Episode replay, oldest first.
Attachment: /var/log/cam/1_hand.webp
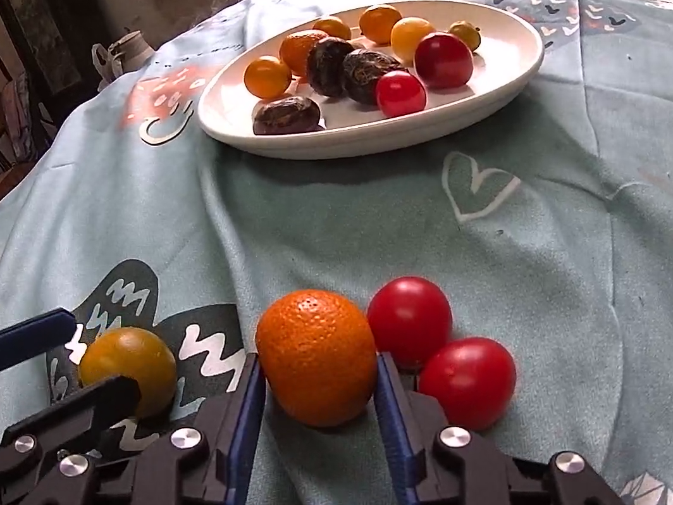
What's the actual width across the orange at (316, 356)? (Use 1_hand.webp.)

around 3.4 centimeters

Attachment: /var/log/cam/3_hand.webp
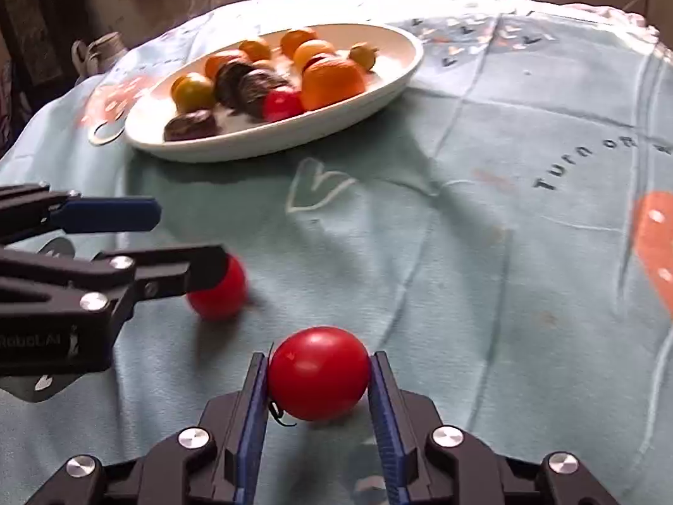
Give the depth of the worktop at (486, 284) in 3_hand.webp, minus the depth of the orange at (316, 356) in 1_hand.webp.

4.7 centimeters

